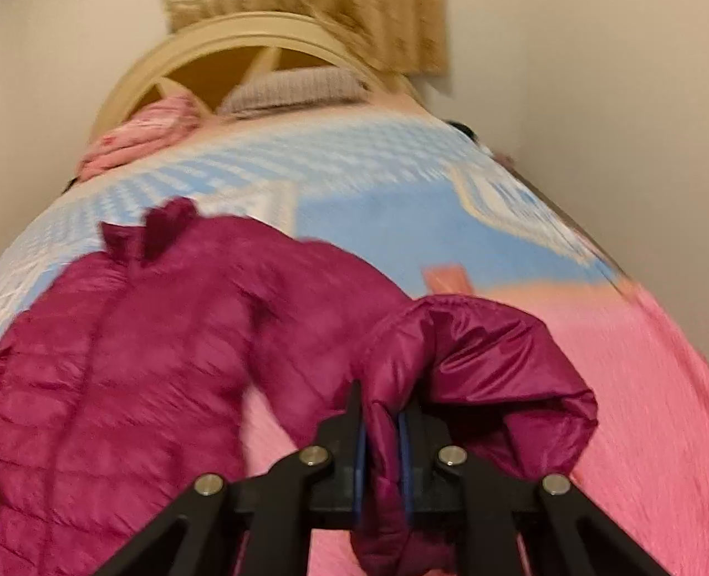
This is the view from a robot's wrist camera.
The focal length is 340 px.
> Who's closer to the camera, the jacket at <111, 370> or the spot at pixel <271, 62>?
the jacket at <111, 370>
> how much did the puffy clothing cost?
can't tell its price from a photo.
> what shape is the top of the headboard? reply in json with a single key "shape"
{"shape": "arch"}
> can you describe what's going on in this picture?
a black two-jawed gripper is pinching part of a shiny magenta puffer jacket that's spread out on a bed. the bed has a colorful pink and blue cover, and there's a curved headboard at the far end with some folded fabric in front of it. the walls are plain and pale, and a bit of gold-brown curtain hangs at the top.
